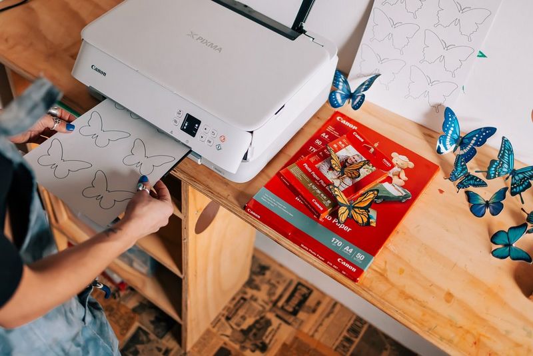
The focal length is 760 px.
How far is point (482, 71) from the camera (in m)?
1.487
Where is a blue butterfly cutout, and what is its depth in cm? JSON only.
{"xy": [459, 140], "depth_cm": 150.7}
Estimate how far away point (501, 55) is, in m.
1.450
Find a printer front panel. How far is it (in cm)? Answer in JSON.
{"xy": [162, 109], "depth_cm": 137.8}
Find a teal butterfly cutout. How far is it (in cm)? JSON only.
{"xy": [486, 204], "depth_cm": 142.8}
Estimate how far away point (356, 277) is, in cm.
130.9
